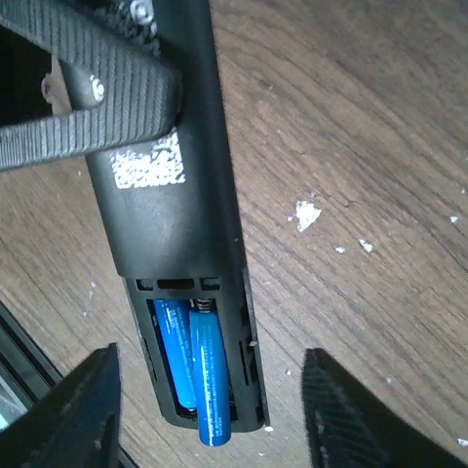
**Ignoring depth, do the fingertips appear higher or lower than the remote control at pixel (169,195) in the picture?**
The fingertips are lower in the picture.

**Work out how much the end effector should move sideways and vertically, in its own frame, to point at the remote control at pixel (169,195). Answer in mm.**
Move 15 millimetres left and 40 millimetres up.

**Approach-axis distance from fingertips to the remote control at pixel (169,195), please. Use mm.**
Around 18 millimetres to go.

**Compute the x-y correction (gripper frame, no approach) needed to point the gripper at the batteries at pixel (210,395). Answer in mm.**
You'd move 5 millimetres left and 21 millimetres down.

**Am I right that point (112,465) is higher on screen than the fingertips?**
No.

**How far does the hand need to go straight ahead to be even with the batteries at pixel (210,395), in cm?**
1 centimetre more.

